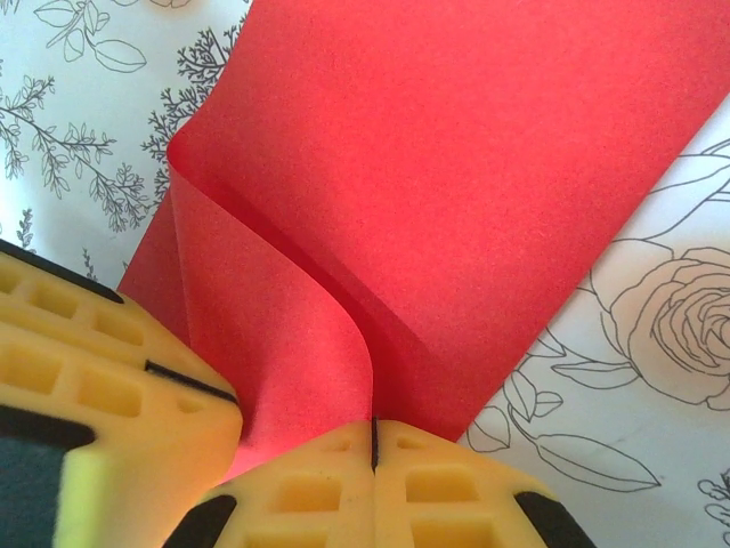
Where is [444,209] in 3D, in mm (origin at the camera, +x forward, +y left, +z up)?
(87, -15, 12)

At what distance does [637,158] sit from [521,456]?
0.06m

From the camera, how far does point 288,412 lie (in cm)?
9.6

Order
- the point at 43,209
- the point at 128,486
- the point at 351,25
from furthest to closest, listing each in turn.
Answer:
the point at 43,209 → the point at 351,25 → the point at 128,486

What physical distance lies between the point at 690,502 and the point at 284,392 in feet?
0.25

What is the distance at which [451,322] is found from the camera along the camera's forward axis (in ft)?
0.29

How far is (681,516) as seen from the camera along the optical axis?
76 mm

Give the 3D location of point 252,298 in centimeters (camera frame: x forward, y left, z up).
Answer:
(9.7, 2.5, -0.5)

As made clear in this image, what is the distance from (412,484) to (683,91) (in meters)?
0.08

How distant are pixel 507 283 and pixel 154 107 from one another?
101 mm

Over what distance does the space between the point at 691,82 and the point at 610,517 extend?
0.251 feet

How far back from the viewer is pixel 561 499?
0.272 feet

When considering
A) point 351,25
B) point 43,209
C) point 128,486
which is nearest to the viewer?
point 128,486

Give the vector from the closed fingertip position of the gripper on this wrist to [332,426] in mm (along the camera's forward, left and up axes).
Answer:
(0, 9, 3)

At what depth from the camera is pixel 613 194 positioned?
3.04 inches

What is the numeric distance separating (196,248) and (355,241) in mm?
38

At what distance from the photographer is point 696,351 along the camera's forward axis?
0.07 metres

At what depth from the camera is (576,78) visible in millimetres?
78

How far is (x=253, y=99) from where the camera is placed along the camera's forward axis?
0.10 m

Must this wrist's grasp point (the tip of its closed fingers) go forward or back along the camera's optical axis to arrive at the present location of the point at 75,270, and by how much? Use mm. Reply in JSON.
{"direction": "forward", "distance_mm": 37}

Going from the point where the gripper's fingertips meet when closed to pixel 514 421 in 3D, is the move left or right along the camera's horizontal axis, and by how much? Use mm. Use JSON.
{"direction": "right", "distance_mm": 27}

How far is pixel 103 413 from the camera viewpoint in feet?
0.21

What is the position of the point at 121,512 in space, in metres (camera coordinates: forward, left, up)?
(0.064, 0.036, -0.035)

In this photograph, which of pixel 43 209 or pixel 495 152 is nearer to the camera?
pixel 495 152

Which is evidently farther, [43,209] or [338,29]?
[43,209]

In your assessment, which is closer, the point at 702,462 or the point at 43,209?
the point at 702,462

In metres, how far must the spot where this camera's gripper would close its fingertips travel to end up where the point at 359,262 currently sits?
0.04
